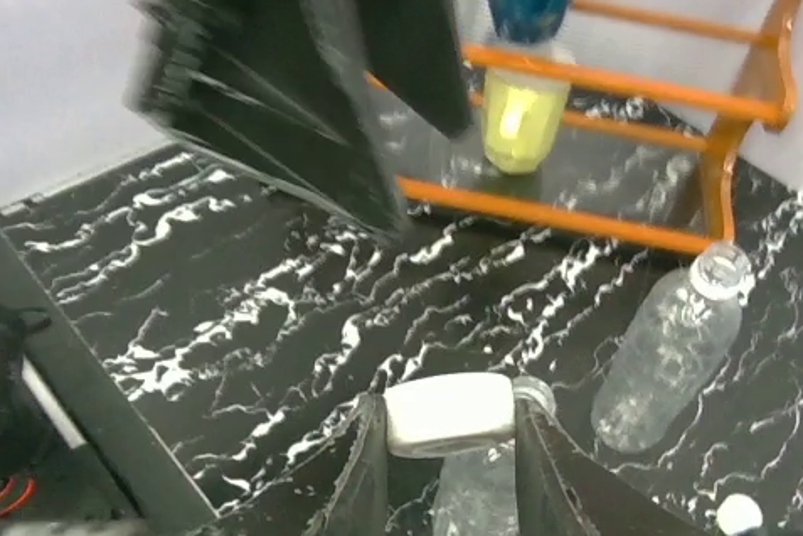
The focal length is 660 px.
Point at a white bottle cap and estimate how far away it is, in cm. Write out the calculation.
Position in the image: (452, 413)
Edge pixels: (445, 376), (454, 453)
Span in the image = sqrt((454 - 445)^2 + (453 - 376)^2) = 78 px
Physical span ≈ 1.7 cm
Depth = focal length * physical span / span in the image = 660 * 1.7 / 78 = 14.4 cm
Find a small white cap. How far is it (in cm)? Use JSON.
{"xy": [741, 514], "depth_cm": 51.6}
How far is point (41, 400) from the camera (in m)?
0.519
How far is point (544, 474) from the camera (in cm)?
10.1
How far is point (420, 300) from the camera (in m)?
0.617
